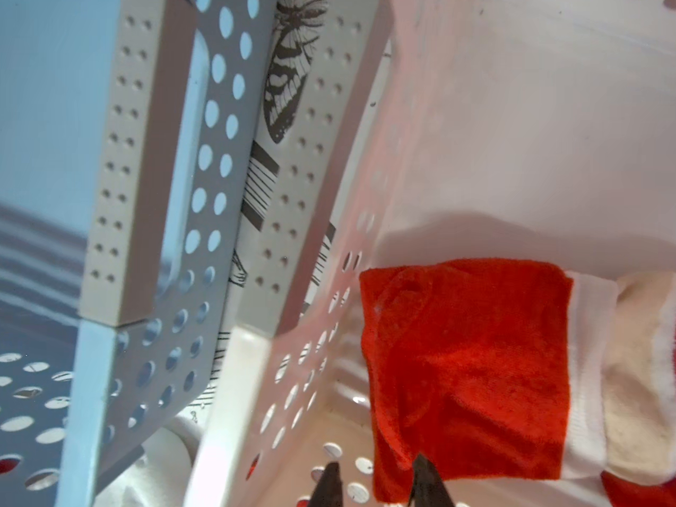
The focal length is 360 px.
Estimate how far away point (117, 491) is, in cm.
17.3
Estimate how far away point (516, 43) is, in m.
0.148
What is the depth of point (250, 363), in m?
0.087
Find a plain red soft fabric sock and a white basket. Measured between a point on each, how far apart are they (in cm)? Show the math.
Plain red soft fabric sock: pixel (466, 322), depth ~ 13.2 cm
White basket: pixel (604, 134), depth ~ 14.7 cm
Difference in the image plane ~ 9.3 cm
Depth difference = 14.7 - 13.2 = 1.5 cm
Straight-line distance = sqrt(difference in the image plane**2 + depth difference**2) = sqrt(9.3**2 + 1.5**2) = 9.4 cm
